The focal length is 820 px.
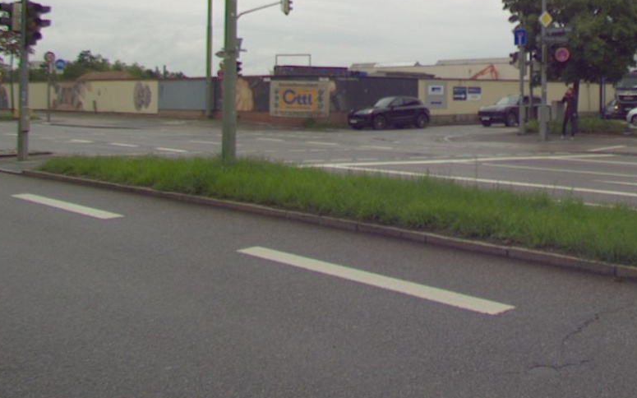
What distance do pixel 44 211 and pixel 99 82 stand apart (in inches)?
1921

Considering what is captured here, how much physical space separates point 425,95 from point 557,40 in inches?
797

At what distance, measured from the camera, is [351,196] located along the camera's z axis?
903cm

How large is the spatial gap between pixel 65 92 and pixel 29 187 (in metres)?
50.8

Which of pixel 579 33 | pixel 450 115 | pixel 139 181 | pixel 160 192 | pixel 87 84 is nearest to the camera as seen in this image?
pixel 160 192

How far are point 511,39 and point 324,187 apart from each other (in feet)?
70.7

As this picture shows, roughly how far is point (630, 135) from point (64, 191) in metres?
20.2

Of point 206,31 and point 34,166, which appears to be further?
point 206,31

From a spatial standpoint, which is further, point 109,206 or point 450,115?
point 450,115

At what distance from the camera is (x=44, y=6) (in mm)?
17847

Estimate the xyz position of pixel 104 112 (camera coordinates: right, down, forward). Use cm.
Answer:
(-1391, -573, 5706)

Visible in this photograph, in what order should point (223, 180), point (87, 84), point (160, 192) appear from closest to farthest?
point (223, 180) → point (160, 192) → point (87, 84)

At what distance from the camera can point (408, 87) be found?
149 ft

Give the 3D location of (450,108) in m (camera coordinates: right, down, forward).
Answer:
(7.77, -5.14, 47.65)

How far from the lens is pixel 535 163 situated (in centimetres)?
1753

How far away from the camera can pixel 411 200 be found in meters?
8.56

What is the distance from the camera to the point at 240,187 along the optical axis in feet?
34.3

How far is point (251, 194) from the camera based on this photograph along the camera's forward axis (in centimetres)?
1016

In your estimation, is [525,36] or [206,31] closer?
[525,36]

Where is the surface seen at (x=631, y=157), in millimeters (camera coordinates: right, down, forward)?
(7868, -936, 19834)

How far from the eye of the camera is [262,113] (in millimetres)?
43005

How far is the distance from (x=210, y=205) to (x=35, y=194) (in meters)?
3.38

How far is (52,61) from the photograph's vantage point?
160ft
